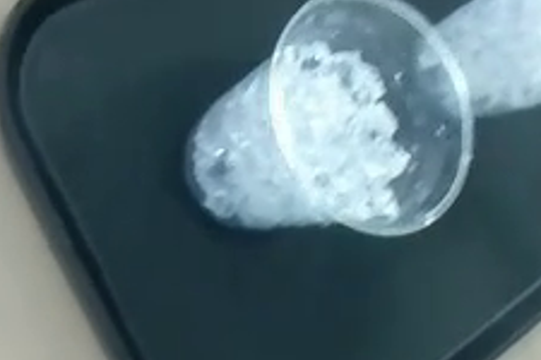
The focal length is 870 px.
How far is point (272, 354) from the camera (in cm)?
41.7
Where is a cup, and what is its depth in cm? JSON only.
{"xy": [349, 130], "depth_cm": 34.0}
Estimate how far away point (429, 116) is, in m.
0.35
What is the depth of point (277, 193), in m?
0.34
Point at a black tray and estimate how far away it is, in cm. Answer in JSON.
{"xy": [284, 354], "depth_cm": 42.0}
